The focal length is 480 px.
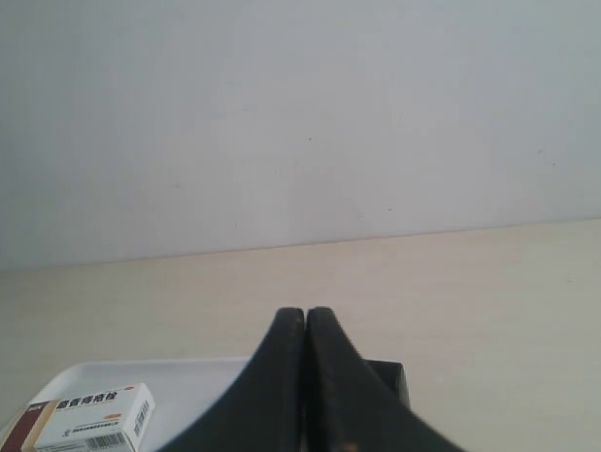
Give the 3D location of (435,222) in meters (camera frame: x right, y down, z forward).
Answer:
(0.183, -0.005, 0.648)

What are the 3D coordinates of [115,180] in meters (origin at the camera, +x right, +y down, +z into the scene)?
(-0.280, -0.069, 0.726)

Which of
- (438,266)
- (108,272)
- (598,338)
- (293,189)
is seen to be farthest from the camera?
(108,272)

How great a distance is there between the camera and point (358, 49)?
0.552 meters

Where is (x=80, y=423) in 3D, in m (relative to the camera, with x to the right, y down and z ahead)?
(-0.196, 0.175, 0.437)

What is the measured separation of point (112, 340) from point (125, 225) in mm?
222

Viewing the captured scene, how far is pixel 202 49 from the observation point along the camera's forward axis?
0.594 meters

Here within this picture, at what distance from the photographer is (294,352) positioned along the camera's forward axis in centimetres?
9.3

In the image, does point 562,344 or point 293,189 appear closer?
point 562,344

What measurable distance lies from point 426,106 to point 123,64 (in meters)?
0.394

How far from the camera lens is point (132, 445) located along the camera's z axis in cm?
42.5

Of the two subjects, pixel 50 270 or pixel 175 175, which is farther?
pixel 50 270

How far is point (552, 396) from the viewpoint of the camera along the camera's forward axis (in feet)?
1.240

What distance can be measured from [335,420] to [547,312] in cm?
45.7

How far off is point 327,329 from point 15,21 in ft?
2.338

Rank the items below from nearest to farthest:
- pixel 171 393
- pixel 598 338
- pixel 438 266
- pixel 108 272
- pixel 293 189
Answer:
pixel 598 338 → pixel 171 393 → pixel 438 266 → pixel 293 189 → pixel 108 272

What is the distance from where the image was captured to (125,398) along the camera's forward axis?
45.3 cm

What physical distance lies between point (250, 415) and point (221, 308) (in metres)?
0.551

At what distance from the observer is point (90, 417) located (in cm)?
44.1

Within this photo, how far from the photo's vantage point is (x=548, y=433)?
35.1cm

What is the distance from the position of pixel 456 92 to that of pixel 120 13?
422 millimetres

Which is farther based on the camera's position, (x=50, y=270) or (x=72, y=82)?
(x=50, y=270)

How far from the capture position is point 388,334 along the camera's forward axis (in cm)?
48.8
